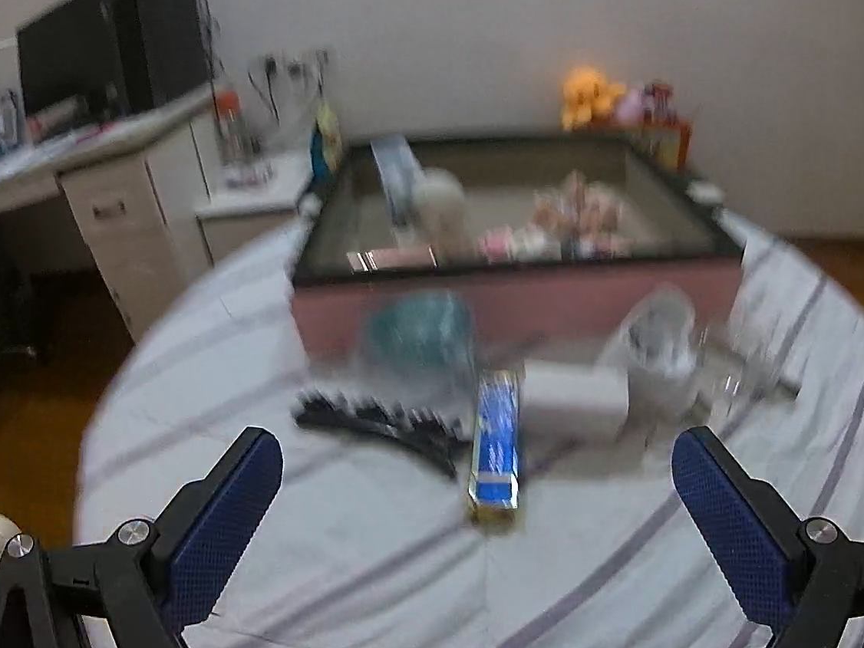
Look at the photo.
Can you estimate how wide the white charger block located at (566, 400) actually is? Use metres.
approx. 0.047 metres

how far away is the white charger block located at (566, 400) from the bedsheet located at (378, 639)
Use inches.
approx. 4.9 inches

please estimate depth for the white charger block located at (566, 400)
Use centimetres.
approx. 19.8 centimetres

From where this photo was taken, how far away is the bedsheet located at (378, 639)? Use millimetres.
approx. 136 millimetres

